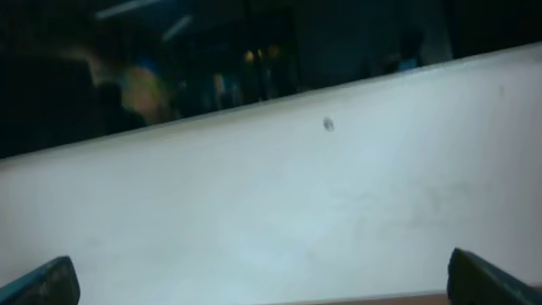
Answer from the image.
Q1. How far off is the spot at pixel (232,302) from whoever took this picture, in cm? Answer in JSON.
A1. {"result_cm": 72.5}

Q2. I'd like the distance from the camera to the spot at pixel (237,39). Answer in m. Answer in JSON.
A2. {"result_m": 0.645}

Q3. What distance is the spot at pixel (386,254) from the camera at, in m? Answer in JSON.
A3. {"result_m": 0.666}

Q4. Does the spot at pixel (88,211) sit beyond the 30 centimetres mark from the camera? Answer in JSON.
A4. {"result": true}

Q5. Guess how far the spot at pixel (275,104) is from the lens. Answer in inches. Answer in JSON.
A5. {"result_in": 25.6}

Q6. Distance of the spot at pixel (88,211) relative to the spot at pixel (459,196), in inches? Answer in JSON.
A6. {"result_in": 28.4}

